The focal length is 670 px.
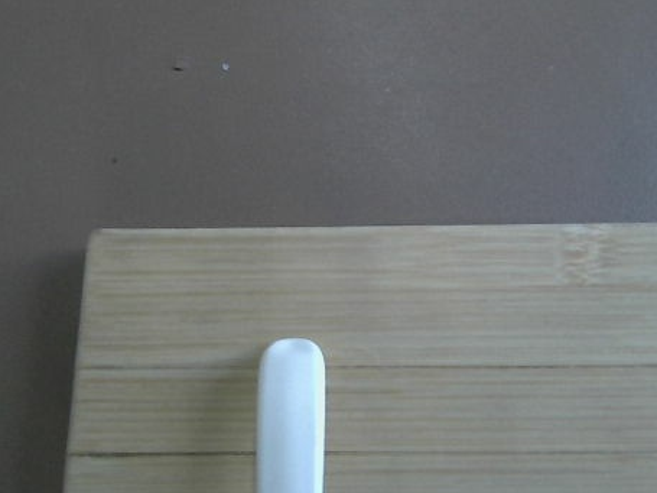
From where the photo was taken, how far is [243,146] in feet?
0.73

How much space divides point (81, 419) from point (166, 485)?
0.03 m

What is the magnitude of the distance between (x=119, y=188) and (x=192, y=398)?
0.254 feet

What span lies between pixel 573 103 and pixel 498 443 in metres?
0.12

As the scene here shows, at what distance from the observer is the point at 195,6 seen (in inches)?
9.39

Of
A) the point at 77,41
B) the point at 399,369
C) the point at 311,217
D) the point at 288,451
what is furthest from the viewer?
the point at 77,41

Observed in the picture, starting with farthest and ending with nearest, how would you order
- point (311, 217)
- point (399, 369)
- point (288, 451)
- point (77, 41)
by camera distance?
point (77, 41) > point (311, 217) > point (399, 369) > point (288, 451)

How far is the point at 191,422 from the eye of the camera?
6.99 inches

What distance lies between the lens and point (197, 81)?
0.752 ft

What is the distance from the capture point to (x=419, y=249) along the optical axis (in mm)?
193

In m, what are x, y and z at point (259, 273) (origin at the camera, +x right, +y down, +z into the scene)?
(-0.020, 0.008, 0.190)

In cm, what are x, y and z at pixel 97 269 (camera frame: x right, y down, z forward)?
(-6.6, 0.7, 19.1)

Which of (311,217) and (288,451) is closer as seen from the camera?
(288,451)

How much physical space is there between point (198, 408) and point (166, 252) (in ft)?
0.15

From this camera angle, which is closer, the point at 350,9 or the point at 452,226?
the point at 452,226

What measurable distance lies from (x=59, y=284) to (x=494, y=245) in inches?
5.24

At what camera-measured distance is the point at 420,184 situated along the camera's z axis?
0.22m

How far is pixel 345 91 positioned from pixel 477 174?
52 mm

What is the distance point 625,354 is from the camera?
0.600 feet

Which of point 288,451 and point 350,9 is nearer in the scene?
point 288,451

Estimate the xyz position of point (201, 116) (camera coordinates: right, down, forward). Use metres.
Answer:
(-0.043, -0.044, 0.225)

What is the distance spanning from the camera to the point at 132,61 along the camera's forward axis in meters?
0.23

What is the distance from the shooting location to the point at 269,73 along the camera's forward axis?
9.07 inches
